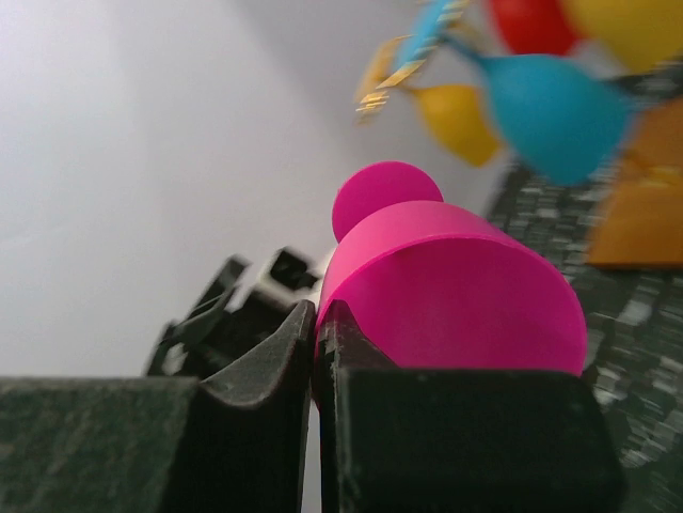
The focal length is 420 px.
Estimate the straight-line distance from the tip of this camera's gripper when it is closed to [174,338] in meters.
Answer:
0.25

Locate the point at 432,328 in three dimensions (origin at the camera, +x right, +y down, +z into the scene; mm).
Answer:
(39, 29, 179)

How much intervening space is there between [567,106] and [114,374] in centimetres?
66.6

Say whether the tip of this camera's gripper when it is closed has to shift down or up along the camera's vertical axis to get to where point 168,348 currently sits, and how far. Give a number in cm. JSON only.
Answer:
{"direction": "down", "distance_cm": 7.1}

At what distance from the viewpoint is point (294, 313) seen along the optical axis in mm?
130

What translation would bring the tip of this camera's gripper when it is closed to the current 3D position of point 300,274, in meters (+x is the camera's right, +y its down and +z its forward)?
(-0.038, -0.002, 0.314)

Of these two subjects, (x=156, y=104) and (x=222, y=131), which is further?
(x=222, y=131)

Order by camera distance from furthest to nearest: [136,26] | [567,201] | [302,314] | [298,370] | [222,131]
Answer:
[222,131]
[136,26]
[567,201]
[302,314]
[298,370]

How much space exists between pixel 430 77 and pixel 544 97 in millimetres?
566

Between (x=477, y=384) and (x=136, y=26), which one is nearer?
(x=477, y=384)

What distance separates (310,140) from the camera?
2.483 ft

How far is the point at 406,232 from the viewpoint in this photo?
12.5 centimetres

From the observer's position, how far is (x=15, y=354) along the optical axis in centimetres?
59.3

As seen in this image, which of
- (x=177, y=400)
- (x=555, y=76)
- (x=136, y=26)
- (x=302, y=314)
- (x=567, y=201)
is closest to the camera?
(x=177, y=400)

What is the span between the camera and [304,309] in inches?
5.14

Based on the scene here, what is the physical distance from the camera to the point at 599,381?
42.1 centimetres

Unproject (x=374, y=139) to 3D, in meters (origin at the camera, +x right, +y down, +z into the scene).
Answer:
(0.060, -0.227, 0.789)

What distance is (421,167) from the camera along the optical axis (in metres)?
0.82

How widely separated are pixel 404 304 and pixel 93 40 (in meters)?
0.65

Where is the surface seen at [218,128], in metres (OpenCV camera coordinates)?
(-0.211, -0.224, 0.712)

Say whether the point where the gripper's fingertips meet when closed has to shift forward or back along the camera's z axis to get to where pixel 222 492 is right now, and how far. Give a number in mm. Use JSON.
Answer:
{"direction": "back", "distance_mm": 105}

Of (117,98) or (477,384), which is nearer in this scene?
(477,384)

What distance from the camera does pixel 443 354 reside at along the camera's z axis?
17.4 cm

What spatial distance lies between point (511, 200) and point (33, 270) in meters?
0.74

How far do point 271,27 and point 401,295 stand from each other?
0.70 meters

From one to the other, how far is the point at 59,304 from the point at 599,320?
709 millimetres

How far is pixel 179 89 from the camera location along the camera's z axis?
636mm
